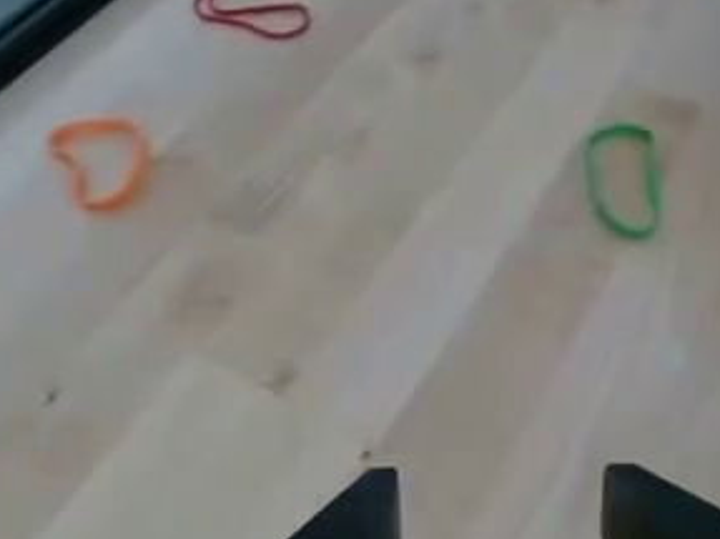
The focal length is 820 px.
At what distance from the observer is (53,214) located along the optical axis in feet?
1.36

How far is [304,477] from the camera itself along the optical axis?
313mm

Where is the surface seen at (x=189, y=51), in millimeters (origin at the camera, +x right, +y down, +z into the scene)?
(-96, -123, 485)

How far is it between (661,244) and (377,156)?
0.15m

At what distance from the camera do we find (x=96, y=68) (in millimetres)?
482

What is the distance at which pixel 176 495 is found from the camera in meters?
0.31

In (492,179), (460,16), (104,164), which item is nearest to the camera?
(492,179)

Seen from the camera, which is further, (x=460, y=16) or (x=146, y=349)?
(x=460, y=16)

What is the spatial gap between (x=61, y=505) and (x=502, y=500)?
0.561 ft

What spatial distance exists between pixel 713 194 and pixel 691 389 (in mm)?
111

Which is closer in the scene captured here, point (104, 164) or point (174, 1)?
point (104, 164)

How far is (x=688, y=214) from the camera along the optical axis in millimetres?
376

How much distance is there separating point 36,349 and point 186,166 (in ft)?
0.39

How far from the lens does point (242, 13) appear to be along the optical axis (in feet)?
1.65

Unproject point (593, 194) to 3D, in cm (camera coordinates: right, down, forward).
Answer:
(11.3, -3.6, 38.9)

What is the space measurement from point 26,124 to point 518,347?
293 mm

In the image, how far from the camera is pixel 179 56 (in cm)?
48.2

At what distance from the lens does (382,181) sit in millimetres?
408

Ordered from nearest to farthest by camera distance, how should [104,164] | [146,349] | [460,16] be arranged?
[146,349] → [104,164] → [460,16]

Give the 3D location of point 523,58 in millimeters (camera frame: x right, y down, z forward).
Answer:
(91, -115, 455)

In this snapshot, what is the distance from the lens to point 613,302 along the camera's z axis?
35.0 cm

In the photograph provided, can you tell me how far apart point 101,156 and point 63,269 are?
0.07 metres

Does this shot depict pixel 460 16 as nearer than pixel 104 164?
No
